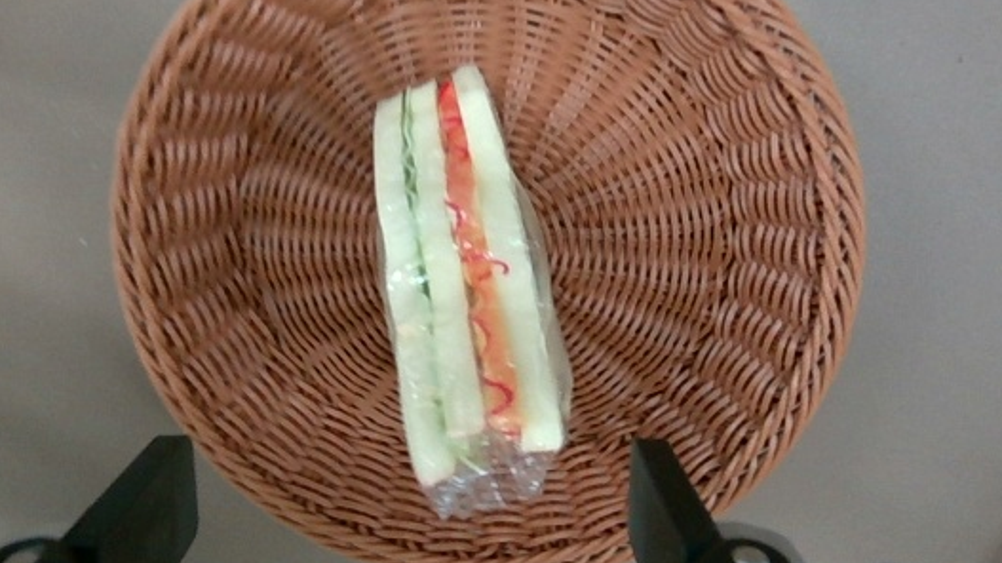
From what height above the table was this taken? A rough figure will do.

~33 cm.

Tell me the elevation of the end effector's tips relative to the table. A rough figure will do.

~18 cm.

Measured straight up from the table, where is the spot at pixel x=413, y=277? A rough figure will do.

~9 cm.

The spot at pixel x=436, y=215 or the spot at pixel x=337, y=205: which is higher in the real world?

The spot at pixel x=436, y=215.

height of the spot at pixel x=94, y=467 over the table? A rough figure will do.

~0 cm.

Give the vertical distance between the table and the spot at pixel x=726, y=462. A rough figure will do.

~5 cm.

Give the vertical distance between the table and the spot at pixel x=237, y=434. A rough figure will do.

~5 cm.

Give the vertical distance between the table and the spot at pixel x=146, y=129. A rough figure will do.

~6 cm.

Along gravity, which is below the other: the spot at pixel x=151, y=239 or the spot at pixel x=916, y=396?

The spot at pixel x=916, y=396.

